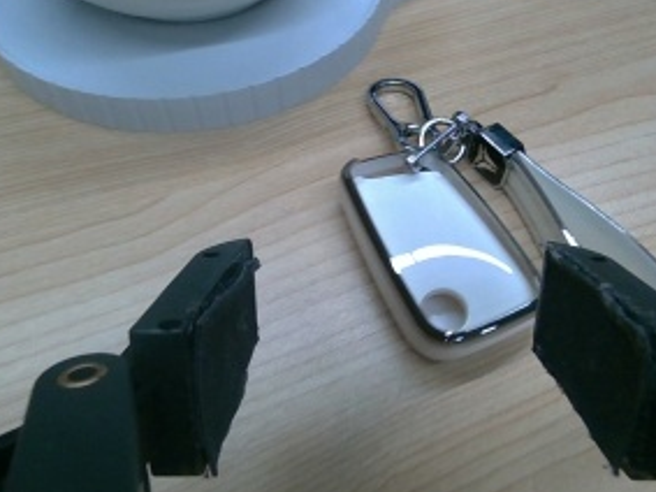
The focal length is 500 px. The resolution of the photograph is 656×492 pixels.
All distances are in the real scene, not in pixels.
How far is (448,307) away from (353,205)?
0.04 m

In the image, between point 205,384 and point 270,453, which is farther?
point 270,453

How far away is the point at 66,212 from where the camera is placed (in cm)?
16.7

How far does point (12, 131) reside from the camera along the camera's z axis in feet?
0.61

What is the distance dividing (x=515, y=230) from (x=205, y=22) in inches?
5.62

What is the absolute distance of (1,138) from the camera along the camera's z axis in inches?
7.28

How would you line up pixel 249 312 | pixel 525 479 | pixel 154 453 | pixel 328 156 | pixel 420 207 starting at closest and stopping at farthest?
pixel 154 453, pixel 249 312, pixel 525 479, pixel 420 207, pixel 328 156

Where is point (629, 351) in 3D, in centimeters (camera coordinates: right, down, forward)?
(4.3, 1.5, 7.0)

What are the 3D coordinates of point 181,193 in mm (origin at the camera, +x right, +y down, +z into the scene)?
(-49, -17, 171)

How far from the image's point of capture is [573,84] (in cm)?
20.0

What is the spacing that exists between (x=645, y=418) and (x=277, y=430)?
87 mm

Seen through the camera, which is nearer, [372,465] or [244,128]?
[372,465]

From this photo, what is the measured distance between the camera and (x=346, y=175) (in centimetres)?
15.7

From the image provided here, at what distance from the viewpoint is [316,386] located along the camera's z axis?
0.14 meters

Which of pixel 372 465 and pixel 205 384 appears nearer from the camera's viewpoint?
pixel 205 384

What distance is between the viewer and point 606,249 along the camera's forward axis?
0.495 ft

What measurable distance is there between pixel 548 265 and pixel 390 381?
0.195 ft

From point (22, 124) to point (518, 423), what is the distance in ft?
0.64

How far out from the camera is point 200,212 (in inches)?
6.56

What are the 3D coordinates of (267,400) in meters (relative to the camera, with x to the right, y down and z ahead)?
(-0.016, 0.041, 0.134)

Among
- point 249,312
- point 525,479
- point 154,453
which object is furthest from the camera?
point 525,479

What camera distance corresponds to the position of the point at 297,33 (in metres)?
0.20

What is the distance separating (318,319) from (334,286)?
0.038 feet
